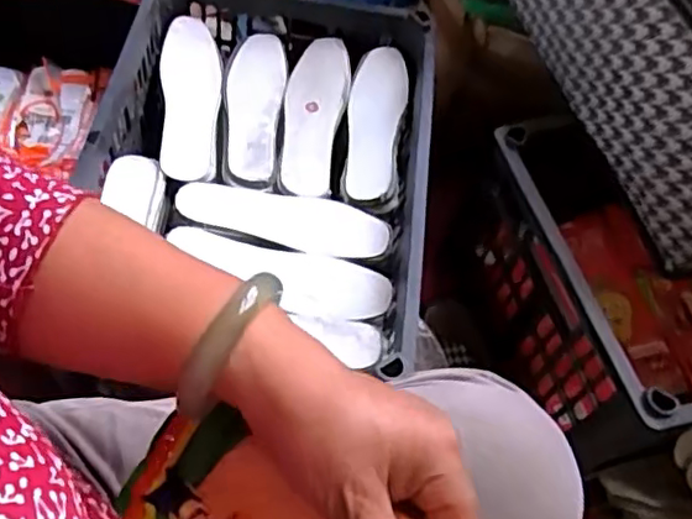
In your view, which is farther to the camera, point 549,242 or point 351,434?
point 549,242

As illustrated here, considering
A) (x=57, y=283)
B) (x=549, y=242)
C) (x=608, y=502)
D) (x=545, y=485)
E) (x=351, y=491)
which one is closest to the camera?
(x=351, y=491)

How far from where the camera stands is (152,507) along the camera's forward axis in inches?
13.36

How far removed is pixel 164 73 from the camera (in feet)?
2.818

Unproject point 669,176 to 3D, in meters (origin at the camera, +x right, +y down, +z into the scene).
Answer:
(0.287, -0.076, 0.688)

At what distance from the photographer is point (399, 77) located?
0.846 metres

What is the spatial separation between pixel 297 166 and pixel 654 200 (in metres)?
0.358

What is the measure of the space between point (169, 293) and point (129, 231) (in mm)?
42

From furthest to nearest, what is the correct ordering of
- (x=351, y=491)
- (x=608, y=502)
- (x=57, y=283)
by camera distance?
1. (x=608, y=502)
2. (x=57, y=283)
3. (x=351, y=491)

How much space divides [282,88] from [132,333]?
573 mm

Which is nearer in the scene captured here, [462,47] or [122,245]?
[122,245]

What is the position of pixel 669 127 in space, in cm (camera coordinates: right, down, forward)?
(27.9, -11.6, 67.0)

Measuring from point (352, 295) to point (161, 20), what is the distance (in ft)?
1.360

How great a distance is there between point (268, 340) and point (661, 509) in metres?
0.660

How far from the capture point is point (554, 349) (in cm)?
78.7

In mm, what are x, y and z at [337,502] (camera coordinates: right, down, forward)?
(-4, 93, 274)

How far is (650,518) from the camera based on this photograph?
79.9cm

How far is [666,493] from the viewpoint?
0.823m

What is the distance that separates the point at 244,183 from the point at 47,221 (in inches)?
18.11

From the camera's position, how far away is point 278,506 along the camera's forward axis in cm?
31.1

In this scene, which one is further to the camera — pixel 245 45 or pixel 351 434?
pixel 245 45

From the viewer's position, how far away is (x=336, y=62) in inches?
33.75

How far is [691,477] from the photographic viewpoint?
756 millimetres
